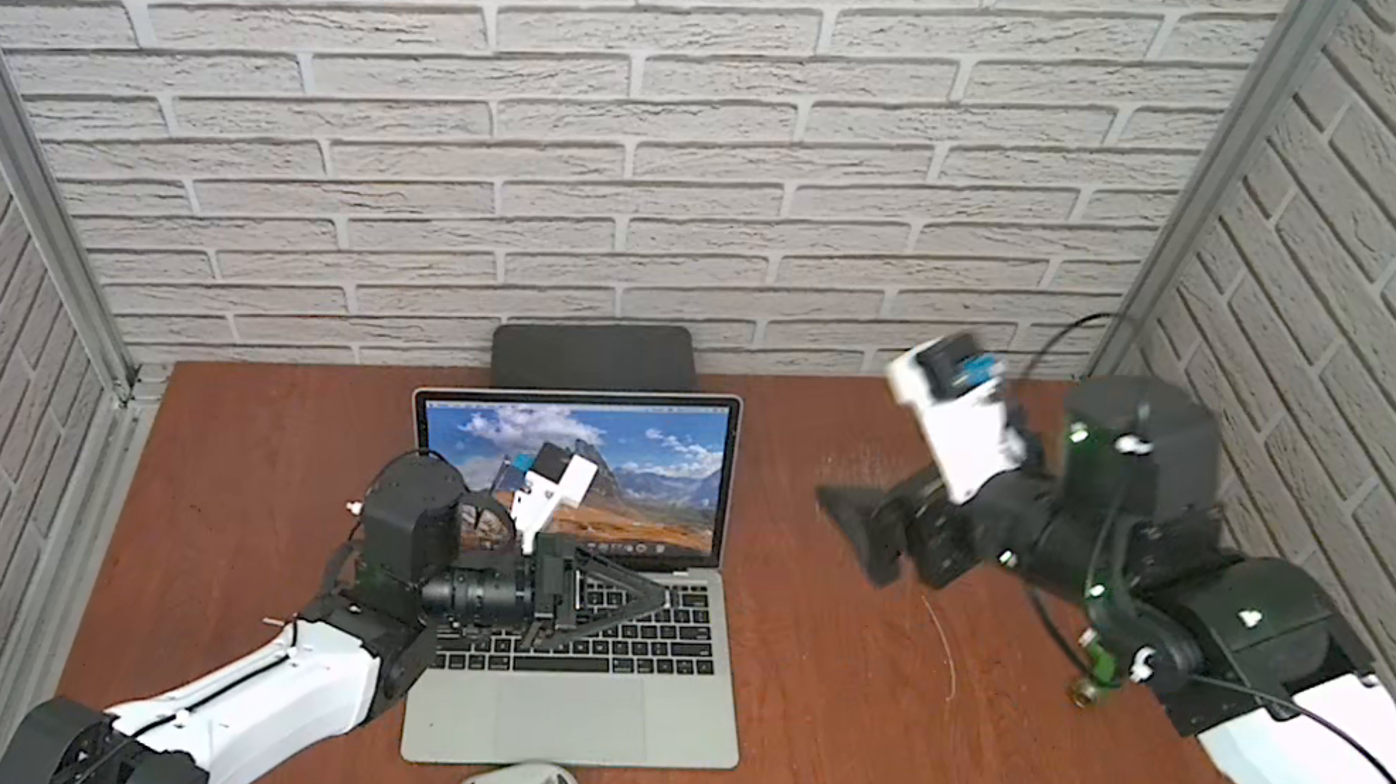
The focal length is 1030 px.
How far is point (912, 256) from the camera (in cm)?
113.8
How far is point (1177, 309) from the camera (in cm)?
112.6
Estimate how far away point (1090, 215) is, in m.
1.091
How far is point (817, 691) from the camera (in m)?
0.977
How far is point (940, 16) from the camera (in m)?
0.930
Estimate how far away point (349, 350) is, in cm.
124.6
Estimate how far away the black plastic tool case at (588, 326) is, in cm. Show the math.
True span ≈ 22.8 cm
Opposite edges: (491, 327), (685, 324)
Span in pixels = √((685 - 491)² + (327 - 324)²) = 194 px
Distance from the camera = focal length × true span / span in pixels = 1030 × 22.8 / 194 = 121.1 cm
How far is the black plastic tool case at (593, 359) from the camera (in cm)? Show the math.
True span ≈ 23.7 cm
Opposite edges: (491, 359), (695, 359)
Span in pixels = 695 - 491 = 204 px
Distance from the camera = focal length × true span / span in pixels = 1030 × 23.7 / 204 = 119.7 cm
